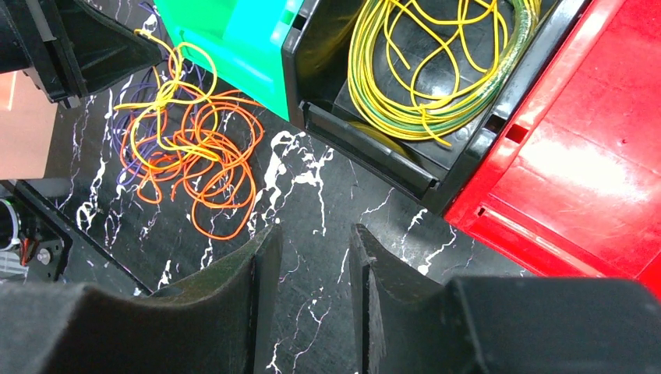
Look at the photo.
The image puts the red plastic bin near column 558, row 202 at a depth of 0.206m.
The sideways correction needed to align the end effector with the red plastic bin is 0.148m right.
